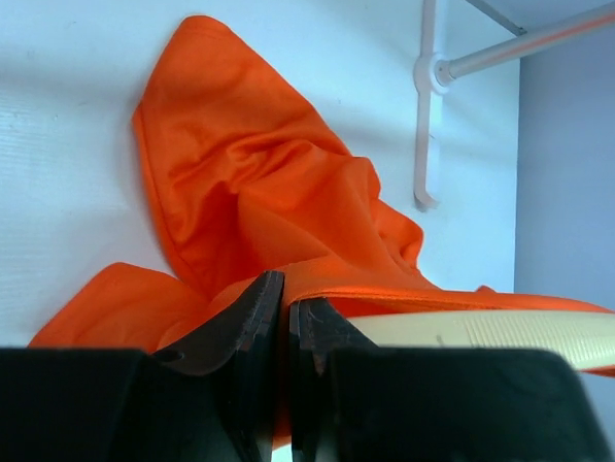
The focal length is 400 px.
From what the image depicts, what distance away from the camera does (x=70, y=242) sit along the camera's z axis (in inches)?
11.74

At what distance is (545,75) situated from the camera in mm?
792

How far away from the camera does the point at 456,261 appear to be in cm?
65.3

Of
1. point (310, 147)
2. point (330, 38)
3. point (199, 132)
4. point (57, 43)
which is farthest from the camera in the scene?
point (330, 38)

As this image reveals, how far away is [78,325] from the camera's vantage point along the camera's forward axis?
0.964ft

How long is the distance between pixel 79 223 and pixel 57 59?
0.395 feet

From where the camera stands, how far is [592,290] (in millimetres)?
727

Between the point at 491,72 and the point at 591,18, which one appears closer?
the point at 591,18

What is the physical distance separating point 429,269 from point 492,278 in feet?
0.68

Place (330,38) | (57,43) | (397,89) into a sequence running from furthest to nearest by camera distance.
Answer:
1. (397,89)
2. (330,38)
3. (57,43)

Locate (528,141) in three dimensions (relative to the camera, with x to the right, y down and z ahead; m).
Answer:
(0.447, -0.180, 0.815)

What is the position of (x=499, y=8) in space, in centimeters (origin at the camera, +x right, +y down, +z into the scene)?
(34.7, -40.2, 72.9)

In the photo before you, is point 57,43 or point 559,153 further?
point 559,153

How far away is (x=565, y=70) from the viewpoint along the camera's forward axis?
76.7 cm

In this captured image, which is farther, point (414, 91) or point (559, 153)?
point (559, 153)

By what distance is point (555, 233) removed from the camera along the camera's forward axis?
775mm

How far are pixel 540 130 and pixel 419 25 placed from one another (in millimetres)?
391

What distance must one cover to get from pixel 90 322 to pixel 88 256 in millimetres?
50

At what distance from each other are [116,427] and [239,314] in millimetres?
64

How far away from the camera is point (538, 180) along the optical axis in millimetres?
801

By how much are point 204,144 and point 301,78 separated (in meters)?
0.15

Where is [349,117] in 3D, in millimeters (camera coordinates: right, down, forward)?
(51, -137, 485)

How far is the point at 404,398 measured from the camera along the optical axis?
3.2 centimetres
